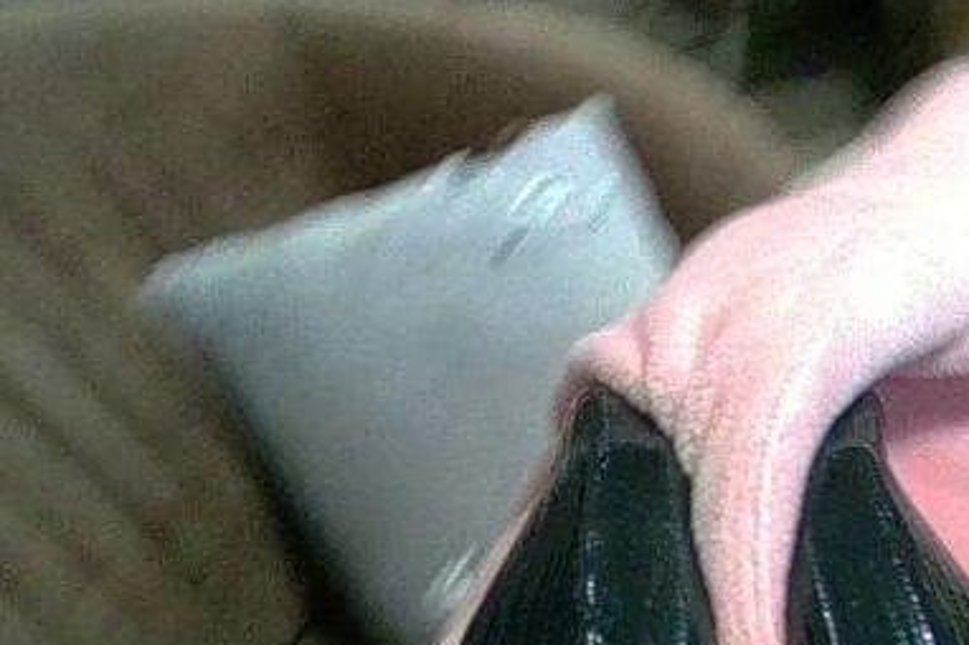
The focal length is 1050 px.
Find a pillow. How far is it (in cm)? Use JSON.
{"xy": [391, 331], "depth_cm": 51.6}
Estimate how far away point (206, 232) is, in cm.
58.4
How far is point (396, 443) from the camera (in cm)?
49.4
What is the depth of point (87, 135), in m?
0.554
